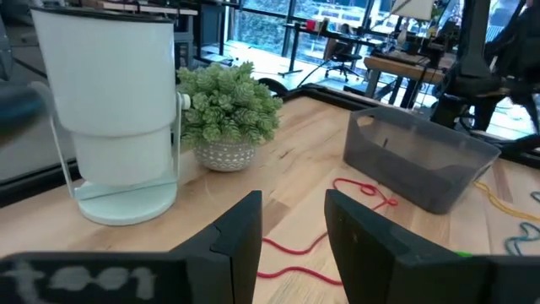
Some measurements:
Q: What's the distance between the gripper's fingertips and the translucent grey bin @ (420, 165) in centimetres?
A: 32.3 centimetres
